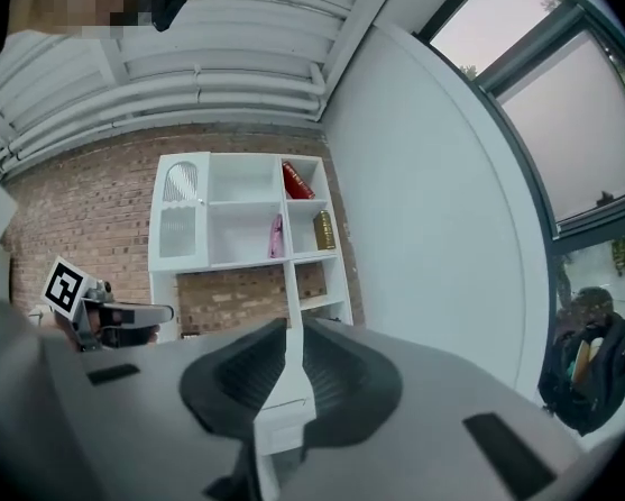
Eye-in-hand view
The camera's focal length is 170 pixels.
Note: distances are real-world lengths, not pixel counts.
How far is it from pixel (277,118) over to pixel (379,125)? A rough figure will do.
100 cm
How far is it from pixel (403,281) over to the pink book seen at (276,235)? A rough figure will do.
77 cm
How far is it from pixel (438,133) over to pixel (426,225)? A rough figure will do.
45 cm
How far is it from pixel (343,146) over to pixel (186,284)? A rough figure will do.
157 cm
Can you tell if pixel (379,125) is closer to the camera than pixel (277,118)? (Y/N)
Y
Determine whether the pink book seen at (276,235) is located at a distance greater than 40 cm from the camera. (Y/N)
Y
